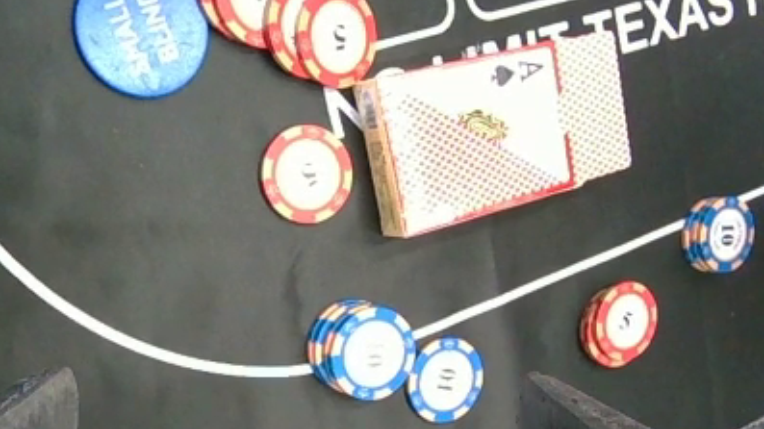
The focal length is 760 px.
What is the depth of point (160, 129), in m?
0.29
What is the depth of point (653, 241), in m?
0.39
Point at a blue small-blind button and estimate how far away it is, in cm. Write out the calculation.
Position in the image: (143, 27)
Edge pixels: (81, 58), (195, 1)
Size in the image = sqrt((195 - 81)**2 + (58 - 1)**2) = 127 px
Actual size ~ 4.8 cm
Depth = focal length * actual size / size in the image = 760 * 4.8 / 127 = 28.7 cm
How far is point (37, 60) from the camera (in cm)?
26.7
